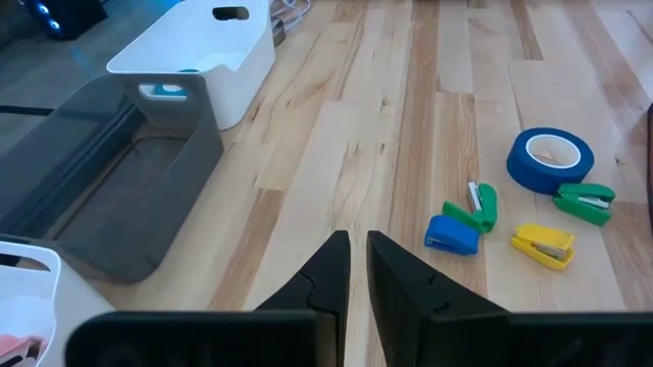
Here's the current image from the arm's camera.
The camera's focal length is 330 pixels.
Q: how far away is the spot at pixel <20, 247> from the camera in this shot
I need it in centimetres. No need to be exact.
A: 20 centimetres.
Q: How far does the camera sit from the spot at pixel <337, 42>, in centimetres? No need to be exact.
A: 50 centimetres.
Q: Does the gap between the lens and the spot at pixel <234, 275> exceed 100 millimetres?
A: Yes.
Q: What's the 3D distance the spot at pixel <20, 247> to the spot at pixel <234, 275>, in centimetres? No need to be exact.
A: 13 centimetres.
